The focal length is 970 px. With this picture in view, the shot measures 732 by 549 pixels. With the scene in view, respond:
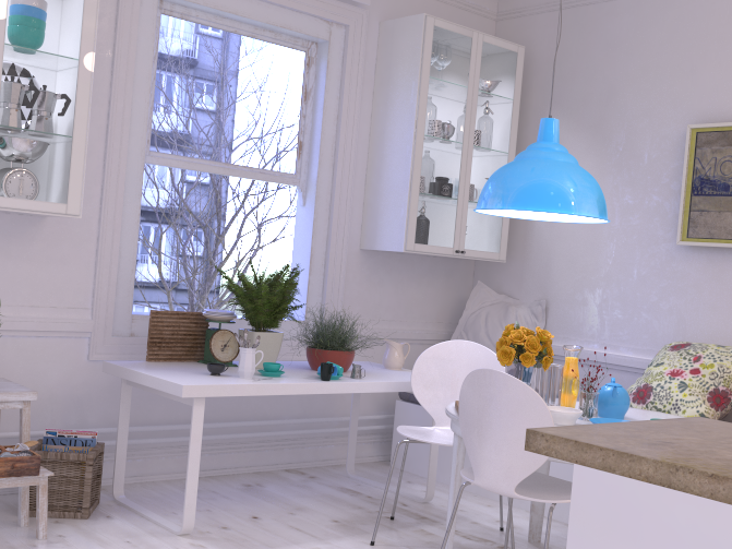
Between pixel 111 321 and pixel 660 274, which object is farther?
pixel 660 274

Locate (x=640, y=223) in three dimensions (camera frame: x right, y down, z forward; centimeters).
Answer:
(151, -28, 521)

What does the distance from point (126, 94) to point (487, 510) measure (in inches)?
104

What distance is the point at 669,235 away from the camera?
506cm

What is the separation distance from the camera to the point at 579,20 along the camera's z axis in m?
5.64

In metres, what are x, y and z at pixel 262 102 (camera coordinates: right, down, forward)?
(-0.56, -0.93, 5.32)

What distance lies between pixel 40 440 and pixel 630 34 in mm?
3699

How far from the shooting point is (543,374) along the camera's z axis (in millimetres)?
3776

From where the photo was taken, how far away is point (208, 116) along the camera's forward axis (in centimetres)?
513

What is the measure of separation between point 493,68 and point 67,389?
2939mm

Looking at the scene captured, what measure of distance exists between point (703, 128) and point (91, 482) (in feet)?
11.1

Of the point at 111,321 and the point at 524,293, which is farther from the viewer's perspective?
the point at 524,293

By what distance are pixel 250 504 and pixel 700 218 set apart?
264cm

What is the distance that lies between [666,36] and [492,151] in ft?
3.83

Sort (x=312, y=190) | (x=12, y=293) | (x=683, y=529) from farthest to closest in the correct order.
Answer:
(x=312, y=190) → (x=12, y=293) → (x=683, y=529)

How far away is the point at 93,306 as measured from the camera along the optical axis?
15.2 ft

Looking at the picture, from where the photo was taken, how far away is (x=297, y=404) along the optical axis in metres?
5.40

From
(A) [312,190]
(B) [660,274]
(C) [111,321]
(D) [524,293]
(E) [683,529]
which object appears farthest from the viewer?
(D) [524,293]

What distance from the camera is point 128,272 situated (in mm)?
4783

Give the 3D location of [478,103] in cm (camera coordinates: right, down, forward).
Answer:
(65, -99, 558)

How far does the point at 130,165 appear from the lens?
4.76 meters

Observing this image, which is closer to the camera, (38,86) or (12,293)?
(38,86)

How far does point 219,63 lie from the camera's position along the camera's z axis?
5.15m
